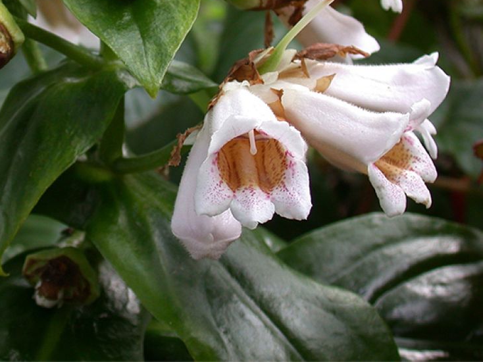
* **the green leaf located at (35, 147) camera distance (metres):** 0.24
* **the white flower located at (367, 120) to the green leaf located at (35, 147) dist (metres):** 0.08
* **the spot at pixel (367, 139) distance to camera (metres):** 0.21
* **the white flower located at (367, 120) z distance from camera (metres):** 0.21
* **the spot at pixel (348, 239) depth from viewpoint (metres):** 0.29
* **depth of the spot at pixel (150, 66) (metres):** 0.21
